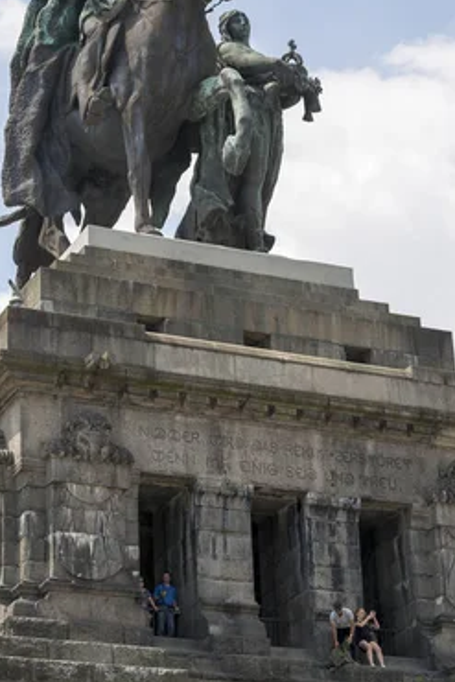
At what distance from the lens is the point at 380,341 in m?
41.2

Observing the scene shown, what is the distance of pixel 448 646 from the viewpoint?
1511 inches

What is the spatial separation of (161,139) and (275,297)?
4.38m

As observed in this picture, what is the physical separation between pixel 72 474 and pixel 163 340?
10.2 feet

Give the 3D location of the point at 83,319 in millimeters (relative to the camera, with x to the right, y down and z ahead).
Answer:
(-2470, -364, 37557)

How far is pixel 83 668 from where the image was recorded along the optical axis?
33.6 m

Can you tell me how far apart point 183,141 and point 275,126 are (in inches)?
73.4

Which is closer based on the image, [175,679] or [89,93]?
[175,679]

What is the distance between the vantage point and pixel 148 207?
136 ft

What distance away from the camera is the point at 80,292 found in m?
38.7

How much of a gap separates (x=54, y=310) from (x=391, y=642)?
841 centimetres

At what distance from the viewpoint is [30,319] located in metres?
37.1

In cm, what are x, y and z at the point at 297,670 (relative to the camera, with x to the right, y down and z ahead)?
(116, 546, 3642)

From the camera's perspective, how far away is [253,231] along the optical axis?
139 ft

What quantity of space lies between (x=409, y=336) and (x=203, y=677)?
9044 millimetres

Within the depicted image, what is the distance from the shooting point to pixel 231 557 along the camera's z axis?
37313 millimetres

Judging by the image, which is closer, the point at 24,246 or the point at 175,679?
the point at 175,679

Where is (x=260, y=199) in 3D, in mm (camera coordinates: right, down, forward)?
(652, -2771, 42981)

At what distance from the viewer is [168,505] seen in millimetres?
38409

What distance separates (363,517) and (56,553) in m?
6.58

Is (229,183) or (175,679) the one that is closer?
(175,679)
